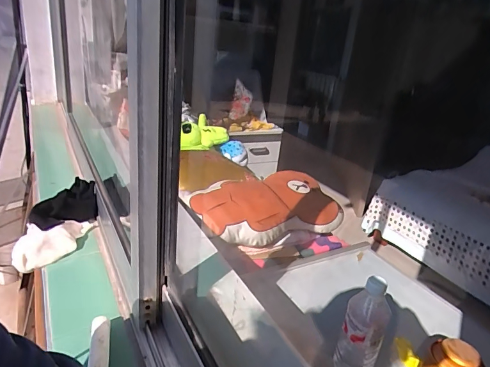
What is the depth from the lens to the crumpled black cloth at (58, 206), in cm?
79.4
